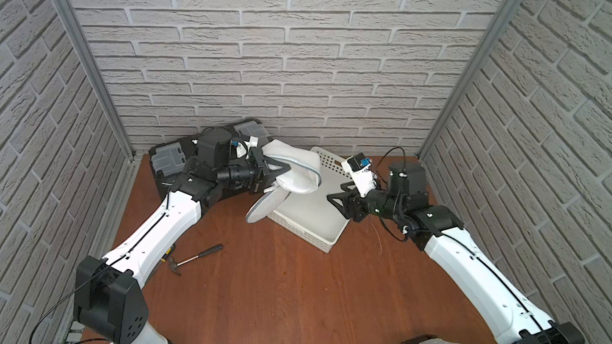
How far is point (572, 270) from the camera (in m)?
0.661
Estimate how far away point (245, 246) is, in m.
0.973
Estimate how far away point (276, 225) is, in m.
1.010
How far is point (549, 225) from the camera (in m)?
0.711
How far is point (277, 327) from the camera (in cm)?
82.6
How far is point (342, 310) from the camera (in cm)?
85.5
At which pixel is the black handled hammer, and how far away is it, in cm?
(173, 262), 92.7 cm
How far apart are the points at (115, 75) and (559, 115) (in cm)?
120.8
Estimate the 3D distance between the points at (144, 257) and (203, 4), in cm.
70.5
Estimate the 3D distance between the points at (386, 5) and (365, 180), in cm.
52.3
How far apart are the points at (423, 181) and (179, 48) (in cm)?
77.9
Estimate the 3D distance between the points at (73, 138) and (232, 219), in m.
0.537
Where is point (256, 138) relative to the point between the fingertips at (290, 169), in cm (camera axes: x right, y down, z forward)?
-8.2, -7.6, 2.6
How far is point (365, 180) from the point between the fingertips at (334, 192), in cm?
11.8
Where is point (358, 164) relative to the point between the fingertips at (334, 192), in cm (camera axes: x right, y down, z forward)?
2.3, -6.3, -12.2
